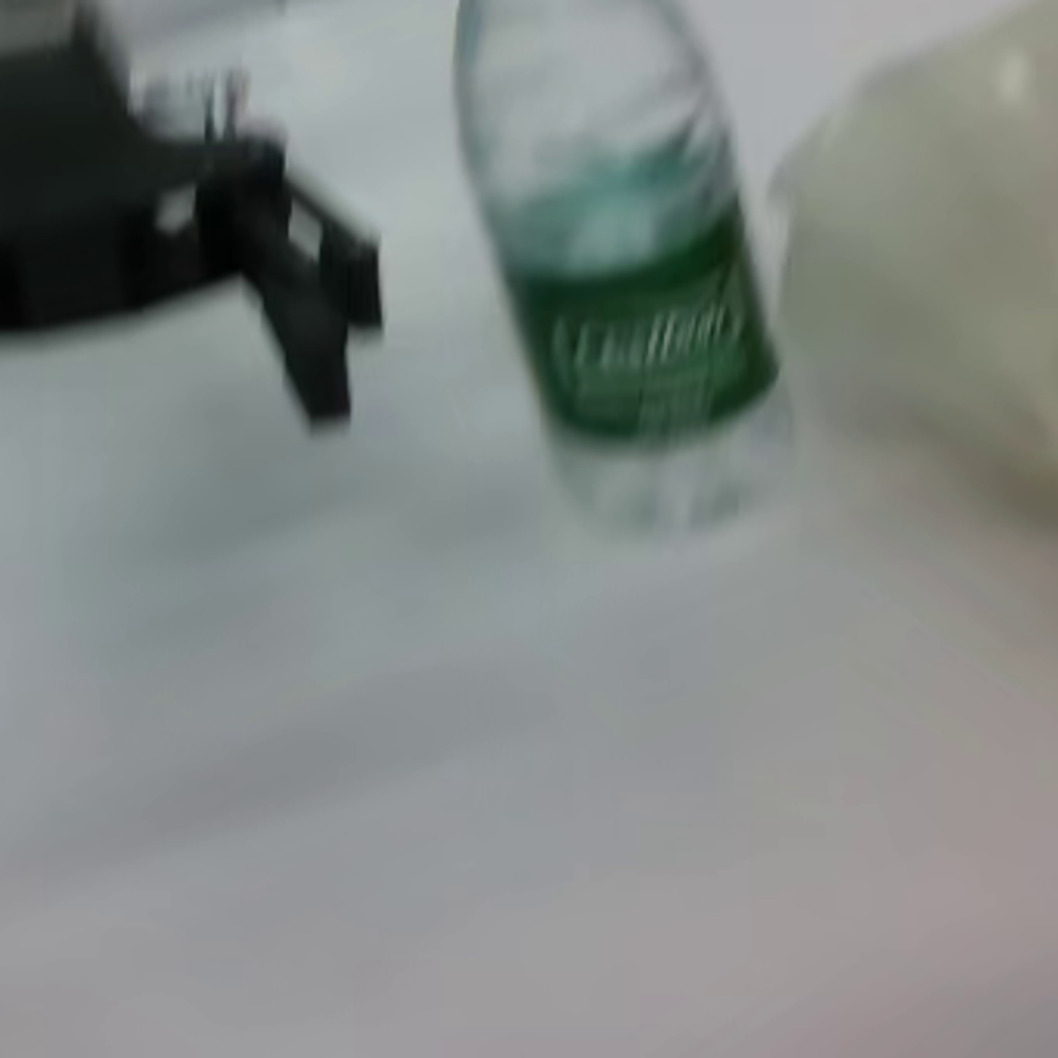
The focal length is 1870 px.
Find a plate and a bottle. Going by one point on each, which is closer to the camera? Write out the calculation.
Plate: pixel (985, 268), depth ≈ 48.8 cm
Bottle: pixel (612, 237), depth ≈ 41.4 cm
Compare the depths: 41.4 < 48.8
Closer to the camera: bottle
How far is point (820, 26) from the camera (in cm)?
67.7
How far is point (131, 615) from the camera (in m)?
0.49
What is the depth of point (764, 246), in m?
0.56
